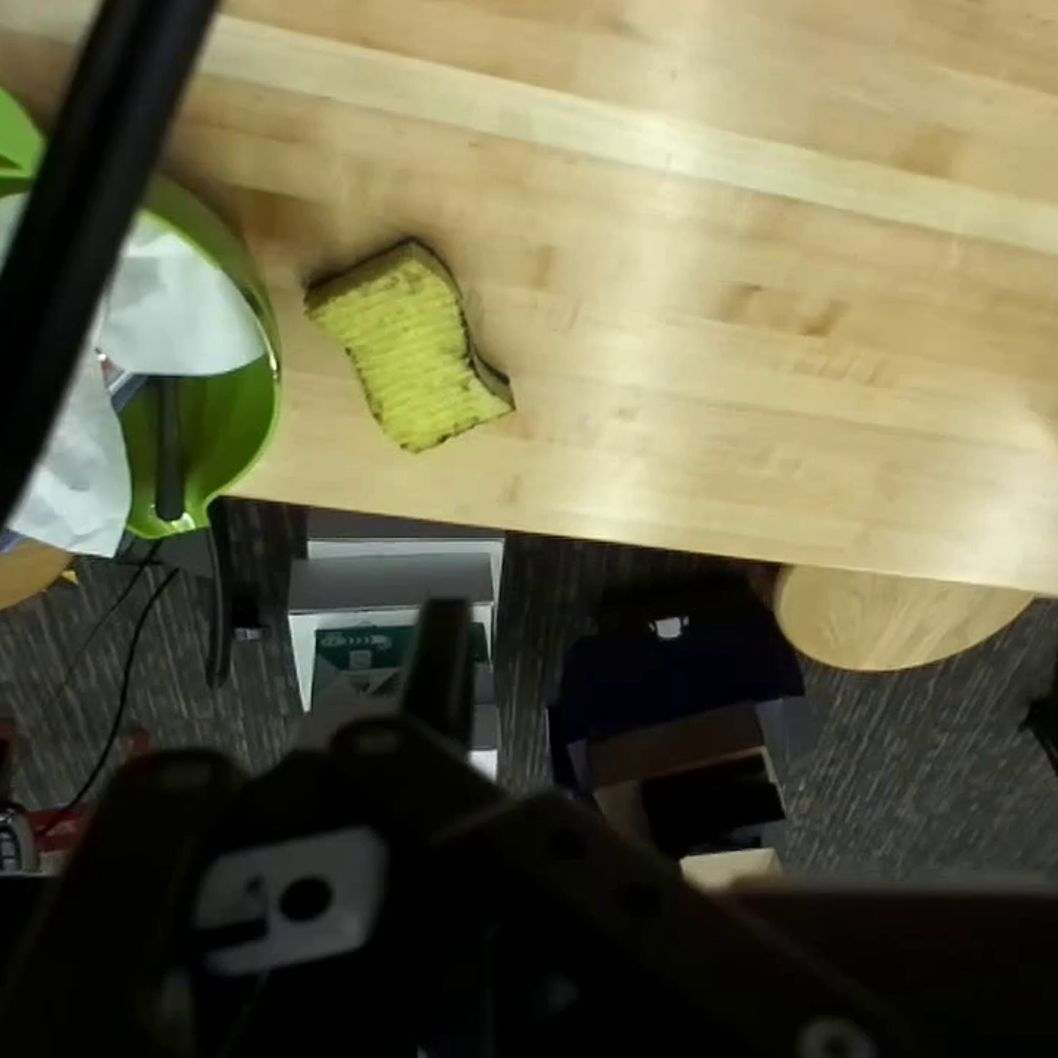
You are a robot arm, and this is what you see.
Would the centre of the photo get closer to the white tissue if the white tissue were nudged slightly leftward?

No.

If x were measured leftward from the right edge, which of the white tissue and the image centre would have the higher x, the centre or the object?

The object.

